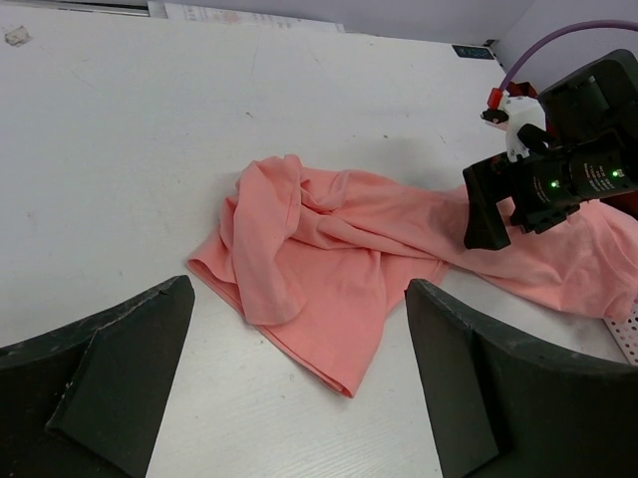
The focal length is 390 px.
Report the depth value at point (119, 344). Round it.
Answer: 10 cm.
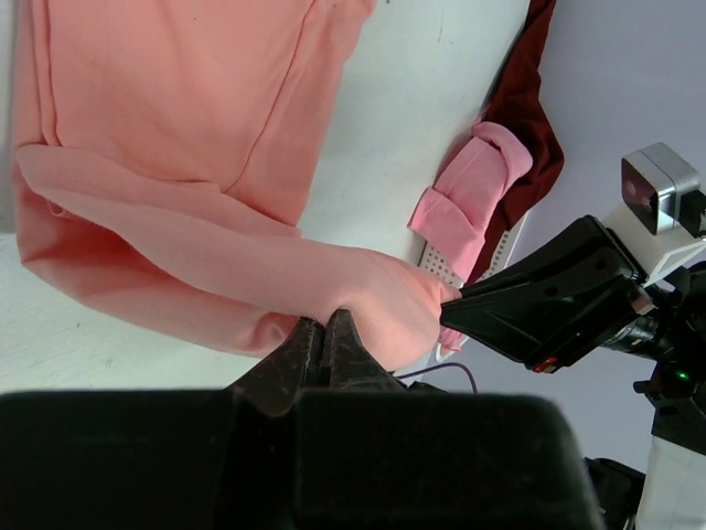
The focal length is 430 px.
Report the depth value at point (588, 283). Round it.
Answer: 27 cm.
